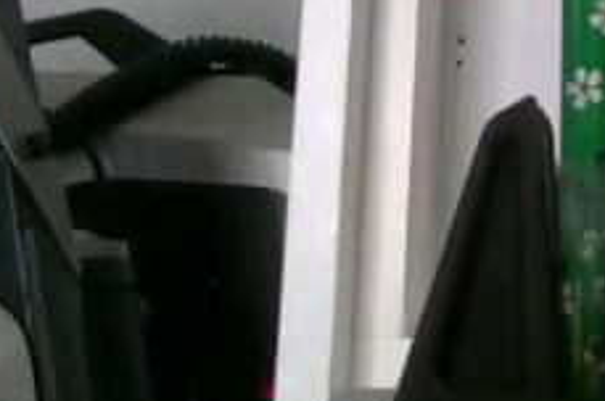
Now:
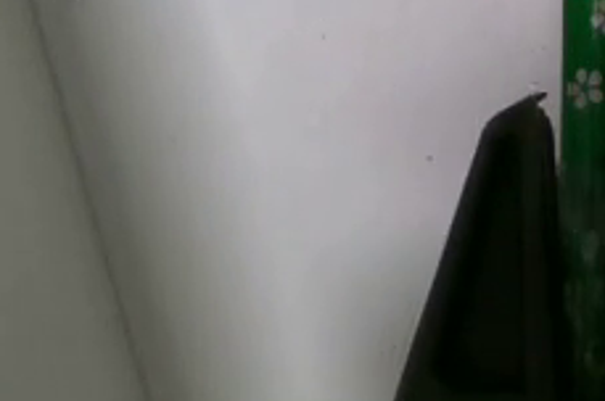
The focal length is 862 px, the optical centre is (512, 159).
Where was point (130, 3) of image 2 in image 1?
[487, 70]
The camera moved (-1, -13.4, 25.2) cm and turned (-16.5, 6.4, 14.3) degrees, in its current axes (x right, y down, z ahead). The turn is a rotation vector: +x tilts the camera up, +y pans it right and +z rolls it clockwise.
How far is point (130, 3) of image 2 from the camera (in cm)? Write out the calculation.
Match in image 1: (487, 70)
Lens distortion: small
Corrected for the turn = (487, 70) rotated by (16.5, -6.4, -14.3) degrees = (329, -174)
Shift in x = 329 - 130 = 199 px
Pixels from centre = 329 - 512 = -183 px
Depth = (focal length * move right - pixels from centre * move ahead) / shift = (862 * (-1) - (-183) * 25.2) / 199 = (-862 - (-4611.6)) / 199 = 3749.6 / 199 = 18.8 cm
